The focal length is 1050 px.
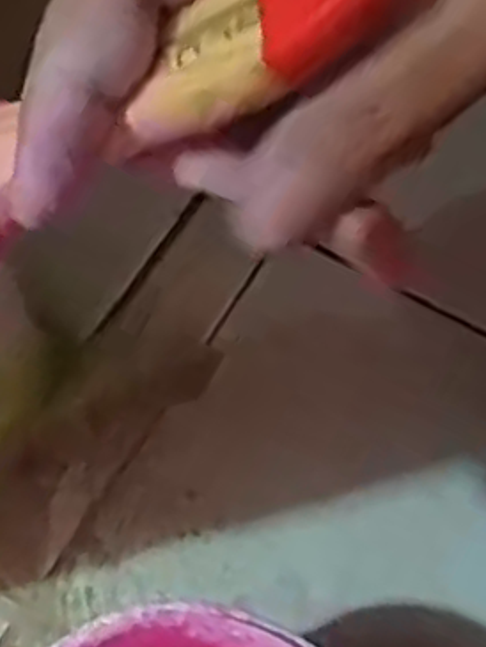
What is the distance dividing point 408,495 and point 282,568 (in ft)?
0.301

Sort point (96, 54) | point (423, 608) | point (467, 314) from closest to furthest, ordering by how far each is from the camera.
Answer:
1. point (96, 54)
2. point (423, 608)
3. point (467, 314)

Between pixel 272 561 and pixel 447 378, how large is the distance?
16.6 cm

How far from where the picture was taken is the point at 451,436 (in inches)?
26.49

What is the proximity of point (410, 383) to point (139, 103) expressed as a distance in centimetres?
51.7

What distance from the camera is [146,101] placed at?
185 millimetres

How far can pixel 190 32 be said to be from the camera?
181mm

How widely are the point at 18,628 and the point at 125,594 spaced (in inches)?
2.81

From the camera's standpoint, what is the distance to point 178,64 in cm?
18.2

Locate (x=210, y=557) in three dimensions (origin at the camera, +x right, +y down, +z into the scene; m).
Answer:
(-0.020, 0.141, 0.626)

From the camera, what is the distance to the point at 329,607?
2.021 ft

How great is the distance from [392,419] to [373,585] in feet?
0.360

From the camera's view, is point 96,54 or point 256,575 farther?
point 256,575

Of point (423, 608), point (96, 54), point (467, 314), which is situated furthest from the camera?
point (467, 314)

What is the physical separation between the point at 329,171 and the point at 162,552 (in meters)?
0.480

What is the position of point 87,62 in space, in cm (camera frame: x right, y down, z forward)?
(-2.6, -4.4, 17.7)

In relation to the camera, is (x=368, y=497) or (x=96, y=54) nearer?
(x=96, y=54)

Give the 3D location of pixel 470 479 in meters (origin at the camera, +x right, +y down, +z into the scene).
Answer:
(0.141, 0.097, 0.659)

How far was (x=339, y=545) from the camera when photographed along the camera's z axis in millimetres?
634

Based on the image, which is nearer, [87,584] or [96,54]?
[96,54]

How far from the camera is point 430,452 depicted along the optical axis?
67.1 cm

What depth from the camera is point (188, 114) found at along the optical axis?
18.2 cm

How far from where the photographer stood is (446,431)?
2.211ft
